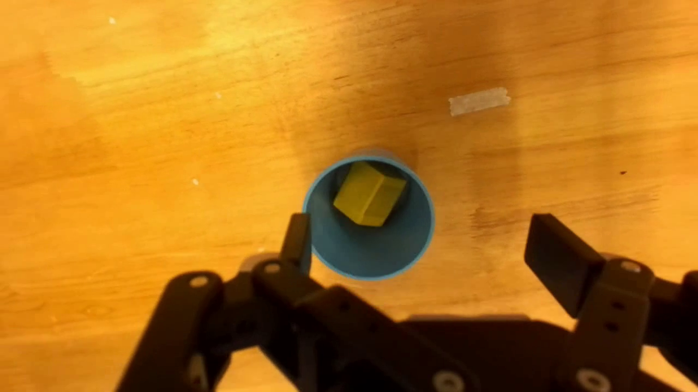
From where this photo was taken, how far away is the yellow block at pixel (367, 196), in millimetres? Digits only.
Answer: 285
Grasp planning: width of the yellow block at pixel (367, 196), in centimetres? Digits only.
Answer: 4.1
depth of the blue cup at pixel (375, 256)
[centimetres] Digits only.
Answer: 27.0
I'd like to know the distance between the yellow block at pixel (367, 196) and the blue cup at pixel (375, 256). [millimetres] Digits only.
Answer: 44
